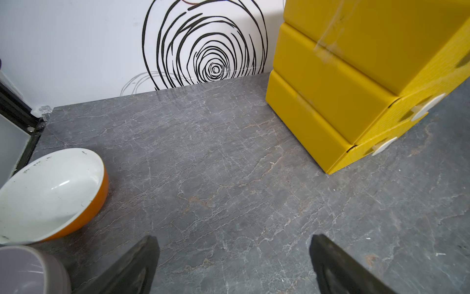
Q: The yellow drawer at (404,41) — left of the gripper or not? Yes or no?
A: No.
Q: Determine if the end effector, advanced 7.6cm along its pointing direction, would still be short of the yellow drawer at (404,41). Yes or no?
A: Yes.
